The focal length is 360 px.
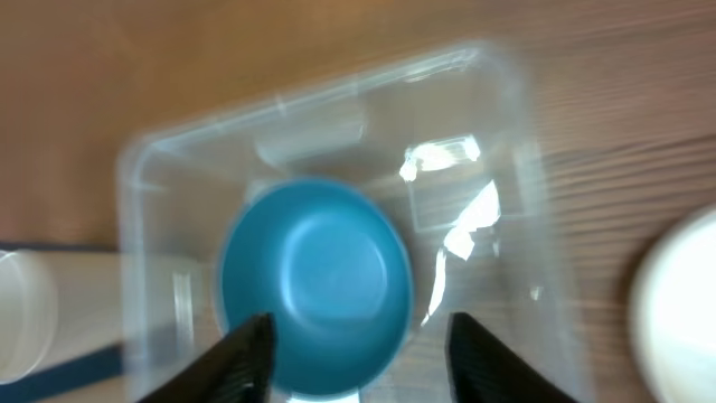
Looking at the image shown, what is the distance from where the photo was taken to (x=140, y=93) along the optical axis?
0.479m

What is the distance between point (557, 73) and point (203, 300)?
1.195ft

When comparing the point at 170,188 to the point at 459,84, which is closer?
the point at 459,84

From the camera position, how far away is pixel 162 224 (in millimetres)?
291

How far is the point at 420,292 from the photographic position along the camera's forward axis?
32.5cm

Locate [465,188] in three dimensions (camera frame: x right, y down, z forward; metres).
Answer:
(0.098, -0.010, 0.322)

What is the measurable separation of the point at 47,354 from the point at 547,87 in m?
0.439

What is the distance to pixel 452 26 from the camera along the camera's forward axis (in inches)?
13.58

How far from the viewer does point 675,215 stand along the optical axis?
27.0cm

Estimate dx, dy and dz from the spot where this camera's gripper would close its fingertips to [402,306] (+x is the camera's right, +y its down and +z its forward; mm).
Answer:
(39, 51, 200)

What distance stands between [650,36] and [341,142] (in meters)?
0.262

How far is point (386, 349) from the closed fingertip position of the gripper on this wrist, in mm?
209

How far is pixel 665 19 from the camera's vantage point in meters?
0.287

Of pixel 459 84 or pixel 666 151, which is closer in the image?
pixel 459 84

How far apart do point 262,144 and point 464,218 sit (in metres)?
0.183

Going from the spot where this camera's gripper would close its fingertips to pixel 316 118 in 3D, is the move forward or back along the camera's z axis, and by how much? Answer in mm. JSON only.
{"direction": "forward", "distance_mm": 160}

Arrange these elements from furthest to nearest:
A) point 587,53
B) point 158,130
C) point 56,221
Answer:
1. point 56,221
2. point 158,130
3. point 587,53

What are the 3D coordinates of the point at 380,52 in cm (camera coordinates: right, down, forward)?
(2.6, -15.0, 36.7)

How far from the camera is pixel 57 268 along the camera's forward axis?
27.3cm

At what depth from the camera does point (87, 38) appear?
529mm

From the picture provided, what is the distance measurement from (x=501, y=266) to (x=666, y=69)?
200 mm

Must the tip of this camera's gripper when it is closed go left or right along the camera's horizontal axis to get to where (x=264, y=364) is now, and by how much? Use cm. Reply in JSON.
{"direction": "left", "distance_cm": 2.3}

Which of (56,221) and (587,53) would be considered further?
(56,221)

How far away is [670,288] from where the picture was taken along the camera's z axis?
0.870ft

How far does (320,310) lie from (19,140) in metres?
0.572

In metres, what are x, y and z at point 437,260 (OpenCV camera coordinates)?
(0.074, 0.054, 0.323)

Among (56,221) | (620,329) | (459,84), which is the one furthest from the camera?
(56,221)
